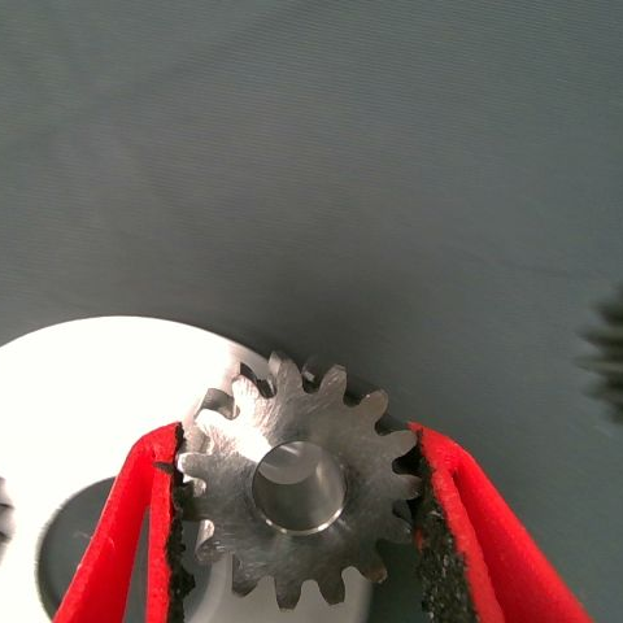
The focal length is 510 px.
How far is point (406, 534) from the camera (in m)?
0.083
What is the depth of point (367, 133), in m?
0.160
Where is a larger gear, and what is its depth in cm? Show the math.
Position in the image: (288, 464)
Opposite edges: (177, 460), (402, 506)
Apparent span = sqrt((402 - 177)^2 + (506 - 460)^2) = 230 px
True span ≈ 3.8 cm
Distance = focal length * true span / apparent span = 510 * 3.8 / 230 = 8.4 cm
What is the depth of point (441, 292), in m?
0.161
